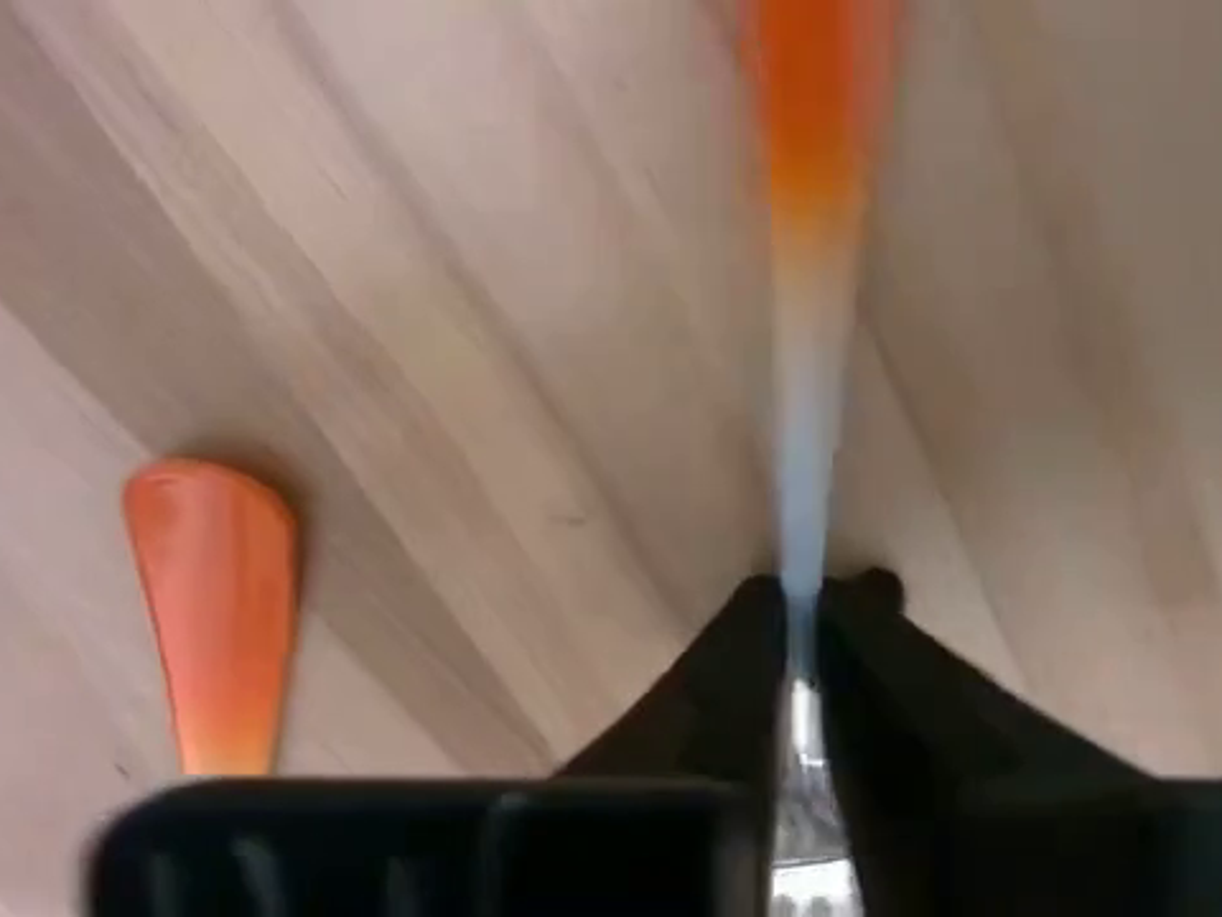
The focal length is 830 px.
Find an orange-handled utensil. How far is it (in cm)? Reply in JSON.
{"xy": [207, 520], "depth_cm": 9.1}
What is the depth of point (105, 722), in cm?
10.7
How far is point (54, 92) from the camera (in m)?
0.079
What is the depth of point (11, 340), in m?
0.088
